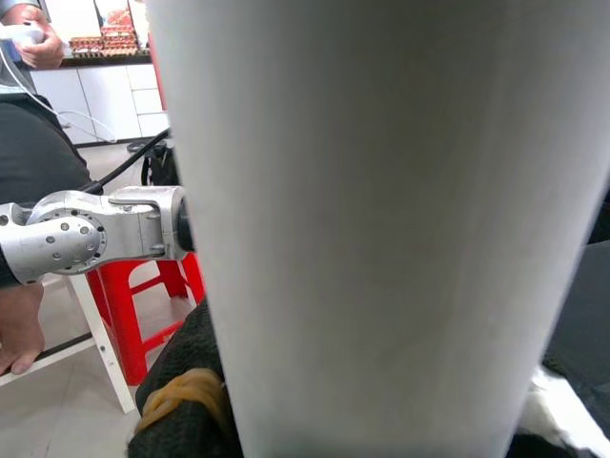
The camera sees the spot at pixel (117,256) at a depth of 268 millimeters.
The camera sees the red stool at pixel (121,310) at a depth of 978 millimeters.
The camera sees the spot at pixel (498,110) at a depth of 38 millimeters.
